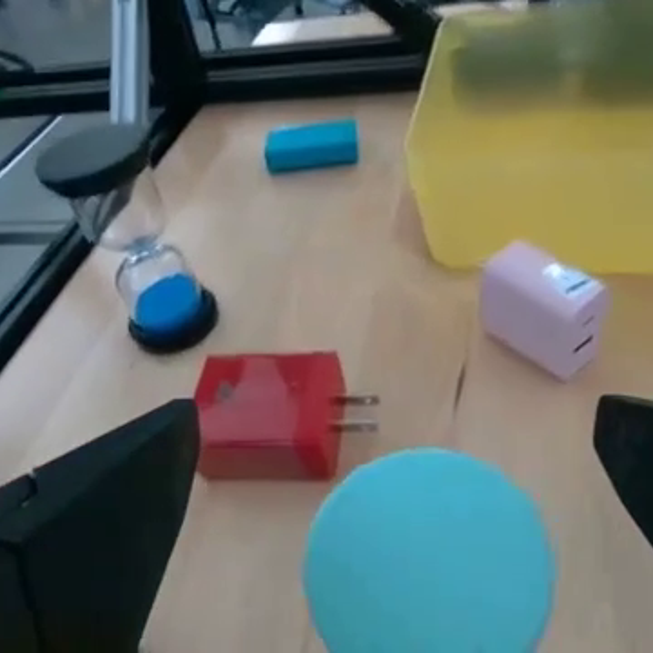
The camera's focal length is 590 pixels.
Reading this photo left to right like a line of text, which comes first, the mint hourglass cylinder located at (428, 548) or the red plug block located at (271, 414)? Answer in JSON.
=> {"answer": "the red plug block"}
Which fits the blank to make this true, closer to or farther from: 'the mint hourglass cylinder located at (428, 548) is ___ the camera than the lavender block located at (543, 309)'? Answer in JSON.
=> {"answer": "closer to"}
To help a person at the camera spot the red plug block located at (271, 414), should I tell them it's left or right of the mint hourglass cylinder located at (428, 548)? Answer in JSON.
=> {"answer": "left"}
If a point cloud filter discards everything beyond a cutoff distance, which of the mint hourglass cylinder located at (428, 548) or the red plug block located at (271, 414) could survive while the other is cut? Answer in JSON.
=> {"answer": "the mint hourglass cylinder"}
